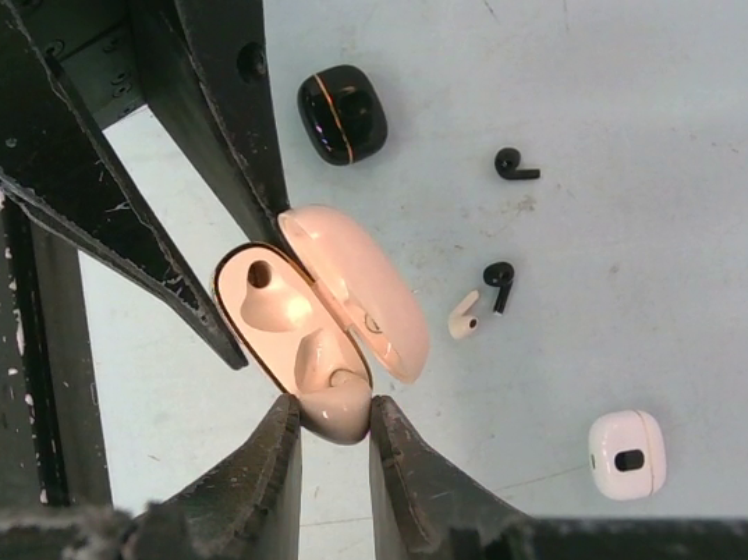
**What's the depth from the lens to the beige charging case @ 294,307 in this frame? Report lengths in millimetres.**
Close to 154 mm.

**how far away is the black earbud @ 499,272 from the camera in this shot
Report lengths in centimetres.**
Estimated at 35.9 cm.

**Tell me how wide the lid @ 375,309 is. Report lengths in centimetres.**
1.9 cm or so.

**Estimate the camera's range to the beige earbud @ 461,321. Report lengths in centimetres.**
About 35.5 cm.

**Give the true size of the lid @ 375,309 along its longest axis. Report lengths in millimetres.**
That's around 49 mm.

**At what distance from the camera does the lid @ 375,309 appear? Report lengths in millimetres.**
The depth is 141 mm.

